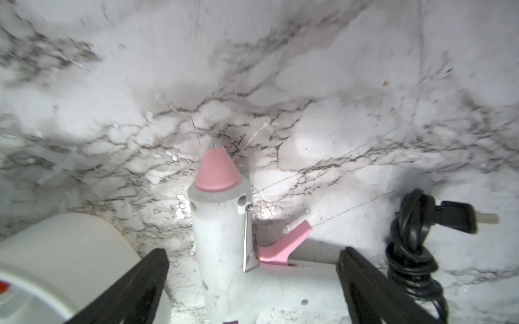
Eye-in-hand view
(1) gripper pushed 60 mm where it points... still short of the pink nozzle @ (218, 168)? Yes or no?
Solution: no
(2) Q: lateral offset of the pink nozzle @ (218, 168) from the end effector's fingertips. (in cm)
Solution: Estimate: 2.3 cm left.
